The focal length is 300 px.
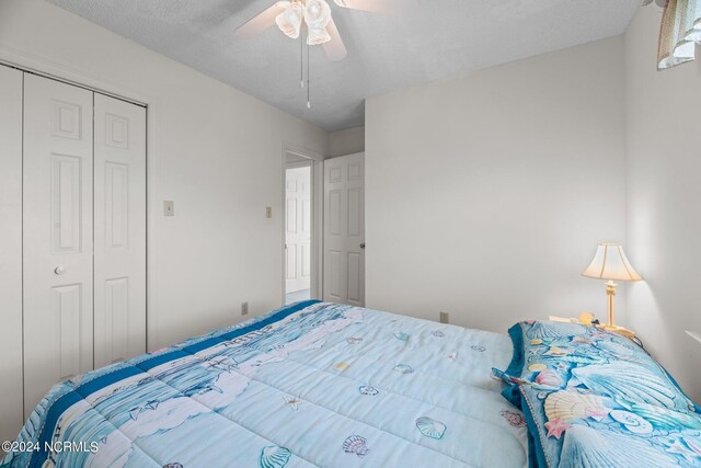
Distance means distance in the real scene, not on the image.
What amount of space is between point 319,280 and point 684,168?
3399 mm

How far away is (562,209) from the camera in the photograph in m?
2.18

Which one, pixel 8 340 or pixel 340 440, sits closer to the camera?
pixel 340 440

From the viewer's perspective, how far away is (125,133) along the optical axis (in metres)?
2.05

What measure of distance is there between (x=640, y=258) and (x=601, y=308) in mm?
483

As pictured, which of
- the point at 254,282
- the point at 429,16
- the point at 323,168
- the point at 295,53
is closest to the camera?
the point at 429,16

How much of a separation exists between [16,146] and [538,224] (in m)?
3.27

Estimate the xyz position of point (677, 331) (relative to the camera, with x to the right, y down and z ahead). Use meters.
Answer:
(1.40, 0.42, 1.29)

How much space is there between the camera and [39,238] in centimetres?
170

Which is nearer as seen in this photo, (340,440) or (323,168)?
(340,440)

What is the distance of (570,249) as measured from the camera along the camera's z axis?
2.15m

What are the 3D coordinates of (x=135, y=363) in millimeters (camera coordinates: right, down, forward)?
(-872, 524, 1224)

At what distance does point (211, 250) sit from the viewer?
2.60 meters

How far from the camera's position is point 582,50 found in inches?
82.9

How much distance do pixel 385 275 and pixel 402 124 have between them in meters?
1.44

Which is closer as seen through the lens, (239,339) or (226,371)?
(226,371)

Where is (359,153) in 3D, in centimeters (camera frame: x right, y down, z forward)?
(11, -95, 357)

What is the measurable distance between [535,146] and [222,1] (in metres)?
2.27

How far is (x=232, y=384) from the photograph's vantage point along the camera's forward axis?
42.5 inches

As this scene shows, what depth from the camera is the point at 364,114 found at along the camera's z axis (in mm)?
3408

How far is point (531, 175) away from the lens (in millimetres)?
2279

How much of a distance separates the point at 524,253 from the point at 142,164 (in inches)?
113

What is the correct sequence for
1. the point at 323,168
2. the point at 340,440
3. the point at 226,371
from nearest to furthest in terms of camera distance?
the point at 340,440, the point at 226,371, the point at 323,168
